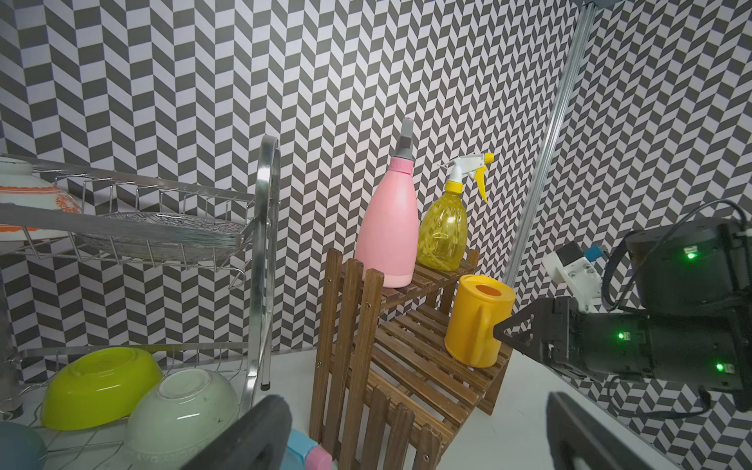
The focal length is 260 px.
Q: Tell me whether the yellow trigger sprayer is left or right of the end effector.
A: right
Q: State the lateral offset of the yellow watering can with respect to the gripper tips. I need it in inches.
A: right: 5.4 in
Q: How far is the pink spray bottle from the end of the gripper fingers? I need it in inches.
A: 9.0 in
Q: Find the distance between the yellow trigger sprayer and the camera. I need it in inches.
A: 17.2 in
